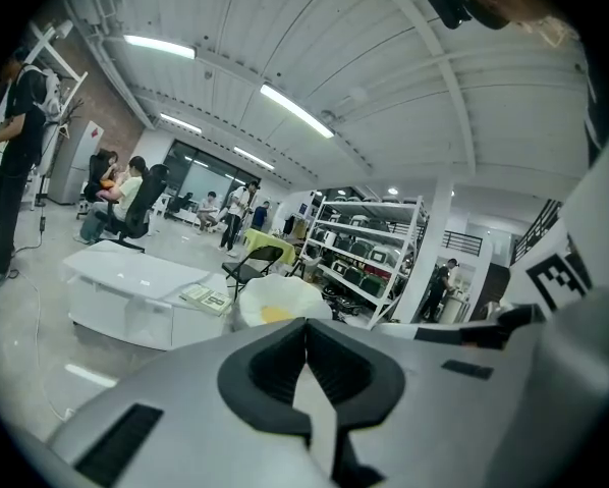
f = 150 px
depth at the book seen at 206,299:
0.73 m.
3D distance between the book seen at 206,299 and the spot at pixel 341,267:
2.11 m.
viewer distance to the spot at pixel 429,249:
1.76 m.
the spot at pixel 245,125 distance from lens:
2.94 m.
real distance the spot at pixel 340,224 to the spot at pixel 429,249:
1.43 m.
